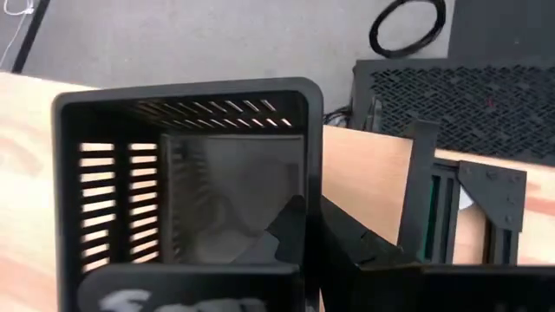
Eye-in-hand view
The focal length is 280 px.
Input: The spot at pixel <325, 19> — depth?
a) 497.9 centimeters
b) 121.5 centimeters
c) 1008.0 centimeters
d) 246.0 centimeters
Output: b
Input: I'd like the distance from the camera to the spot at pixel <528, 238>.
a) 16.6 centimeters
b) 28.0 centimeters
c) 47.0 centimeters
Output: b
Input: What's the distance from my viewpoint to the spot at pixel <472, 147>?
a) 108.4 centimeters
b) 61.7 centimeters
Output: b
